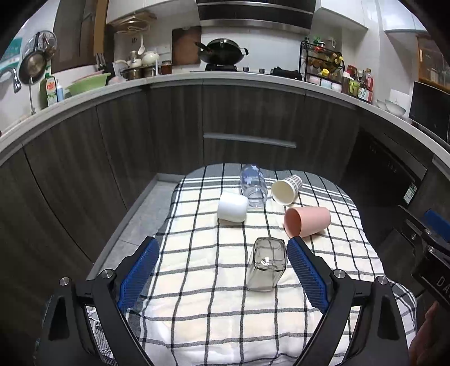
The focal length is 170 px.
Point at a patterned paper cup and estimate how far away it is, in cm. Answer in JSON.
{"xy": [287, 189], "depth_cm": 44.2}
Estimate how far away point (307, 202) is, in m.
0.48
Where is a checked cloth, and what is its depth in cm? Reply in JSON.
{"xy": [197, 310], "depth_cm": 24.3}
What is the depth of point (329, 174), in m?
1.05
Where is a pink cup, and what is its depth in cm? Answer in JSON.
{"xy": [306, 221], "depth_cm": 33.6}
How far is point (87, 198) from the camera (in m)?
0.59
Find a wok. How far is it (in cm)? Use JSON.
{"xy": [222, 52], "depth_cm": 84.3}
